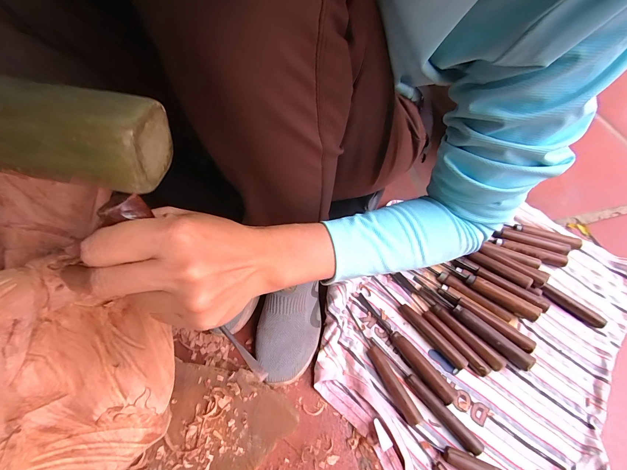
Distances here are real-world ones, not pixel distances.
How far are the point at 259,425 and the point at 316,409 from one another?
0.096 metres

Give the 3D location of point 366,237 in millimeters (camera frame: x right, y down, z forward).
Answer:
(42, 2, 235)

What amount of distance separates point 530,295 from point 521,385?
128mm

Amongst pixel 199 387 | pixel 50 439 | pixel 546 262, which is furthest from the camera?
pixel 546 262

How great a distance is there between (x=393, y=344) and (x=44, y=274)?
399mm

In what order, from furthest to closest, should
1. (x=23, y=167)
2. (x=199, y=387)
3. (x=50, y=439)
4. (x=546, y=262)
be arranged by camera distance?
1. (x=546, y=262)
2. (x=199, y=387)
3. (x=50, y=439)
4. (x=23, y=167)

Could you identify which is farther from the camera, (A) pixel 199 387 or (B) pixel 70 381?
(A) pixel 199 387

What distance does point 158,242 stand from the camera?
150 millimetres

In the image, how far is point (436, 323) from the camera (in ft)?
1.450

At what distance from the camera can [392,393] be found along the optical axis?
39.2 cm

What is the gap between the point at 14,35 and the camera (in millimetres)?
248

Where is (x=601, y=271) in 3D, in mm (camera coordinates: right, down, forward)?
(504, 64, 518)

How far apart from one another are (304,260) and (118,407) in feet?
0.576

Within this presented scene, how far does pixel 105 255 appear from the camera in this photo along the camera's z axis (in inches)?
5.66

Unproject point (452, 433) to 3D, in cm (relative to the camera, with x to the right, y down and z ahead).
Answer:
(17.6, 25.2, 37.7)

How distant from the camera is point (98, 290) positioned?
0.484 feet

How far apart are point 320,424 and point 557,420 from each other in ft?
1.044

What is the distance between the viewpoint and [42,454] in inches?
7.60

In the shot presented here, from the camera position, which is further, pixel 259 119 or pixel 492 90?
pixel 492 90

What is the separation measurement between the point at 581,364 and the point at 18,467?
24.58 inches

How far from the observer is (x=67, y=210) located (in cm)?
27.4

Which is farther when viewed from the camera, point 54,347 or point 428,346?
point 428,346

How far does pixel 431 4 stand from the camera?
0.512 ft
